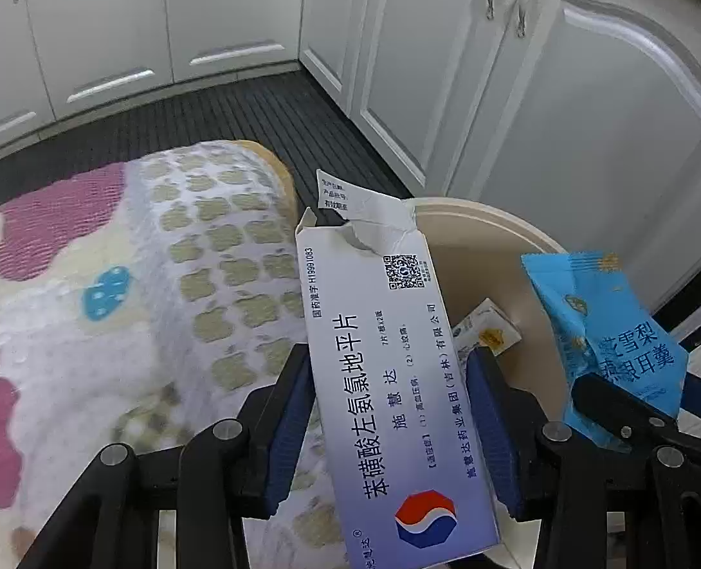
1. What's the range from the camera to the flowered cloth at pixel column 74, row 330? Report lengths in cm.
Close to 17.5 cm.
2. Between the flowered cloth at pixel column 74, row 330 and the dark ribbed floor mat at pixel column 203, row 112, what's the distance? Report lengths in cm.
I'd say 117.5 cm.
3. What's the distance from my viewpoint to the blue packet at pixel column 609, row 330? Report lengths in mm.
Looks like 160 mm.
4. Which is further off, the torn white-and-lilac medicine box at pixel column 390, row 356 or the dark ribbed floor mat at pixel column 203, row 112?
The dark ribbed floor mat is the more distant one.
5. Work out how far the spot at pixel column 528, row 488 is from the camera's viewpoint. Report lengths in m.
0.066 m.
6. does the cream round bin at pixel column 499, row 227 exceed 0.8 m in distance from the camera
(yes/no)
No
